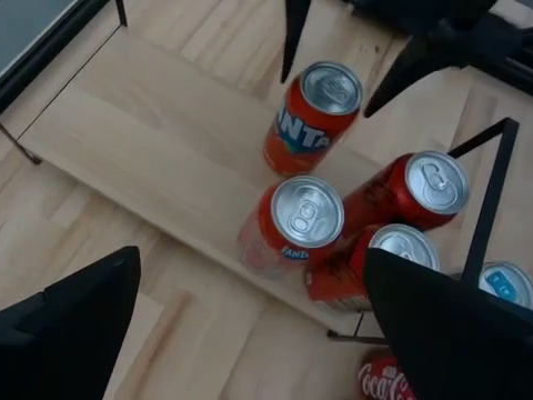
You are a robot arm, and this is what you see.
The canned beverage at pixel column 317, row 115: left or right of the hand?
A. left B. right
B
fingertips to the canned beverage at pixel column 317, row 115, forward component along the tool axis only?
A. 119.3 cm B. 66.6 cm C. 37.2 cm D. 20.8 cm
D
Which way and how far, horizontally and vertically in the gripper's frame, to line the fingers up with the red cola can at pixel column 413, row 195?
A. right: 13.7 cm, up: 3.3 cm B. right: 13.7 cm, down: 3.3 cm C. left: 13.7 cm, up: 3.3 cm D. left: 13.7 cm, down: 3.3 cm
B
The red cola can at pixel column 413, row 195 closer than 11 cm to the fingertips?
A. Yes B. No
B
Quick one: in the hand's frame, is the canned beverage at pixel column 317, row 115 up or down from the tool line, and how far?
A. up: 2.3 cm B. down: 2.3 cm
A
